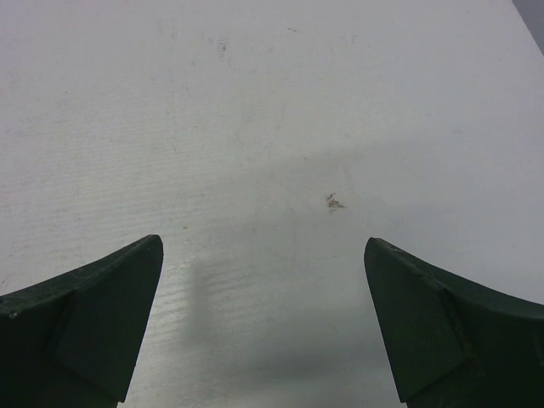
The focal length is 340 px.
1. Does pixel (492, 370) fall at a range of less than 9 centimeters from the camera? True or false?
true
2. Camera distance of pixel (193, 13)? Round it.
26 centimeters
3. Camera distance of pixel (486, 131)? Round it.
22 centimeters
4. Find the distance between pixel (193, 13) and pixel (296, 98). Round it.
11 centimeters
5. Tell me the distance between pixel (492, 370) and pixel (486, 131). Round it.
21 centimeters
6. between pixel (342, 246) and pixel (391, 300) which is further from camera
pixel (342, 246)
